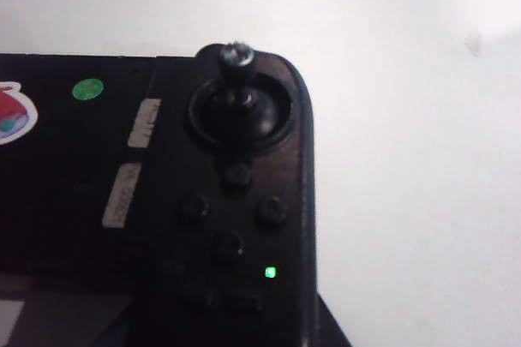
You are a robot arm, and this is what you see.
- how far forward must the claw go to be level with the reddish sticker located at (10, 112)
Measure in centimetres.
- 5.0 centimetres
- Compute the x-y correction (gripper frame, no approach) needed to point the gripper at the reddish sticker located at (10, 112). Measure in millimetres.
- Left by 74 millimetres, then up by 25 millimetres
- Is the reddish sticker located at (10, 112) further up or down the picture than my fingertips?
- Up
